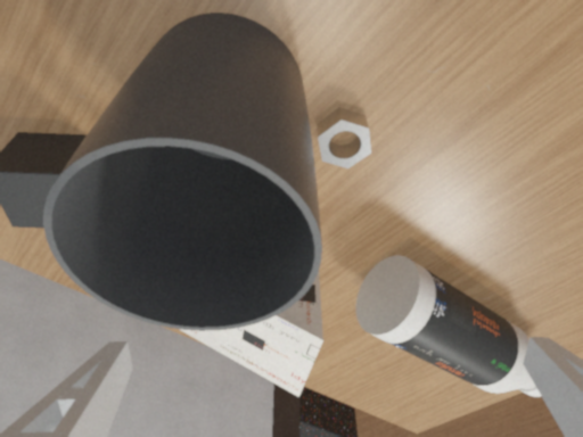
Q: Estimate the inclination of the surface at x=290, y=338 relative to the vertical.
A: 64°
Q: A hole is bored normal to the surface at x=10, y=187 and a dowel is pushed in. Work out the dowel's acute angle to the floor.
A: 90°
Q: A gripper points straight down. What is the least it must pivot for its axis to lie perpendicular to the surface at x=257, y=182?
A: 87°
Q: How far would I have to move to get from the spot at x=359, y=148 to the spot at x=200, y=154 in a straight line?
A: 86 mm
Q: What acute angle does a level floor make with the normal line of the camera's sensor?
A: 48°
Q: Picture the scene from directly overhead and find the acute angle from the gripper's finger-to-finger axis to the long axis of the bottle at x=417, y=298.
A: 39°
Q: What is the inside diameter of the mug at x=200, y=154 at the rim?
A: 81 mm
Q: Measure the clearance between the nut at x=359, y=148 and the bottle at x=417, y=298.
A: 84 mm
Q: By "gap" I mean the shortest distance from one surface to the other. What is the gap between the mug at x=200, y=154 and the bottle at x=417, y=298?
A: 111 mm
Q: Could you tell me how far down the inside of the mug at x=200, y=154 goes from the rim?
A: 107 mm
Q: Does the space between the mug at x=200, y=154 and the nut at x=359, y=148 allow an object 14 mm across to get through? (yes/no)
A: No
